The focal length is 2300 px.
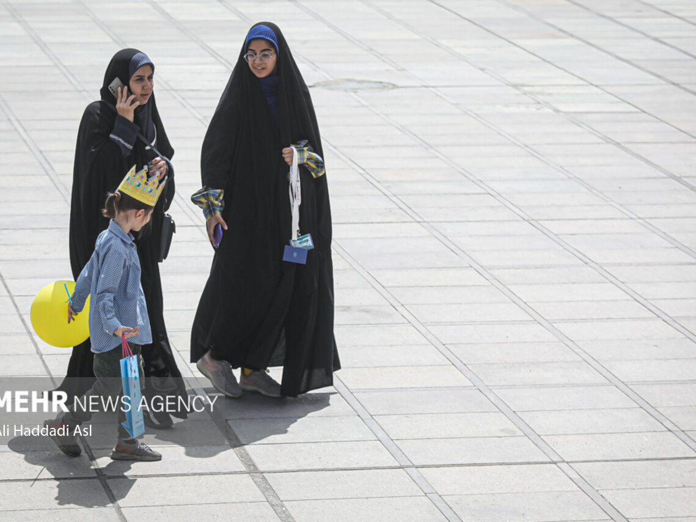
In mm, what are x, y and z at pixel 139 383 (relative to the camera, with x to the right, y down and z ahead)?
(-986, 580, 10888)

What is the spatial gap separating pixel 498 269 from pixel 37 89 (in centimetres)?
1135

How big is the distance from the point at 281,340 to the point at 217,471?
216 centimetres

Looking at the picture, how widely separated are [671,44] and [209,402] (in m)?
24.1

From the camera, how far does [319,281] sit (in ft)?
43.1

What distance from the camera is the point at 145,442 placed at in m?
11.8

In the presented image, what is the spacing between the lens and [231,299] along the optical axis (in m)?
13.1

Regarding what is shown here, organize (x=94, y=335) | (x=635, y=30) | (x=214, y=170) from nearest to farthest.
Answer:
(x=94, y=335)
(x=214, y=170)
(x=635, y=30)

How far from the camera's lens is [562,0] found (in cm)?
4326

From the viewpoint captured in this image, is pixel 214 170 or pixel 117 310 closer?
pixel 117 310

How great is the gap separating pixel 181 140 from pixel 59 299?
13.0 m

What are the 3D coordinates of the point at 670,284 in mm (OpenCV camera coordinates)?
(2433, 177, 17366)

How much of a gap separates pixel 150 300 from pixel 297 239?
3.70 feet

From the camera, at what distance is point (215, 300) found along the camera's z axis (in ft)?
43.4

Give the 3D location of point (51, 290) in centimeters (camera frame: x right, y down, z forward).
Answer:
(-142, 14, 1099)

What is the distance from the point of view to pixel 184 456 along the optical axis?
37.8 feet

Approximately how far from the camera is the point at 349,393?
13.3m

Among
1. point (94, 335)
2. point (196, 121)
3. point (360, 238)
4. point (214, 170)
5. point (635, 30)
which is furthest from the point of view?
point (635, 30)

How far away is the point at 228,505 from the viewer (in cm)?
1054

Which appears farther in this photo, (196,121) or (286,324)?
(196,121)

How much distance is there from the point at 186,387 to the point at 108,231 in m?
2.63

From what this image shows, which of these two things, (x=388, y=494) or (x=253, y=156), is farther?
(x=253, y=156)

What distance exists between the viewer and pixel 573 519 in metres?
10.6
